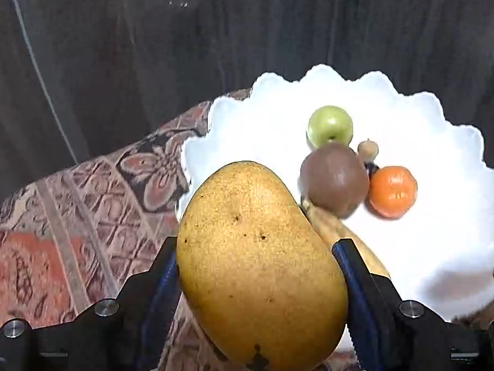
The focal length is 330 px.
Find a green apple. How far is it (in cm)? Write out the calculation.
Position in the image: (330, 123)
Opposite edges: (307, 128), (352, 124)
Size in pixels = √((352 - 307)² + (128 - 124)²) = 45 px
True size ≈ 4.6 cm
Depth = focal length × true size / size in pixels = 330 × 4.6 / 45 = 33.7 cm
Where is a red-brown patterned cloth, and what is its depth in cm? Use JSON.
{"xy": [60, 247], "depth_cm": 26.0}
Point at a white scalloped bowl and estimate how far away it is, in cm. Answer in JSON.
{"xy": [440, 255], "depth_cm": 25.0}
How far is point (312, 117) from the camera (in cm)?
32.5
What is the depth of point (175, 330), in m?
0.220
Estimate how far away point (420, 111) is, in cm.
32.0
